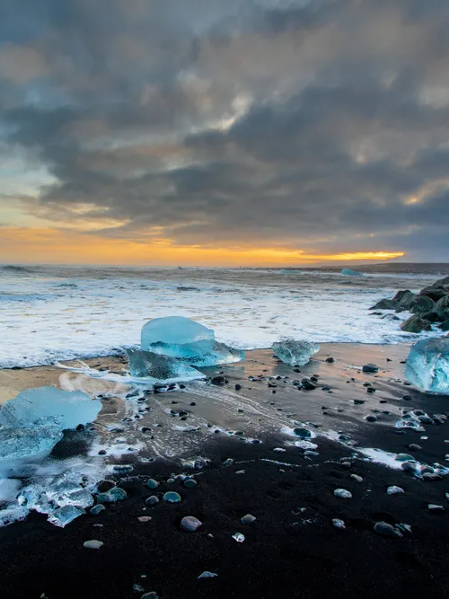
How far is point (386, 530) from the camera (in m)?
2.209
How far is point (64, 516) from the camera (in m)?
2.357
